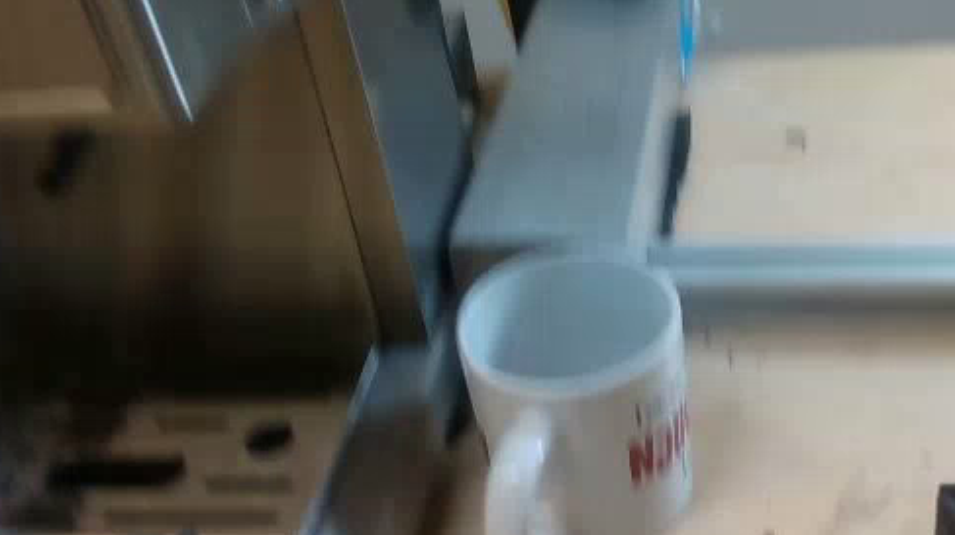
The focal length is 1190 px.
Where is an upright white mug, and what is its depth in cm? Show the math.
Position in the image: (579, 408)
Edges: (484, 438), (688, 408)
Apparent size = sqrt((688 - 484)^2 + (438 - 408)^2) = 206 px
Real size: about 7.4 cm
Depth = focal length * real size / apparent size = 1190 * 7.4 / 206 = 42.7 cm
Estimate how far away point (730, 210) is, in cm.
62.8
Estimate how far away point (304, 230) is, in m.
0.469
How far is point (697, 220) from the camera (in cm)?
62.4
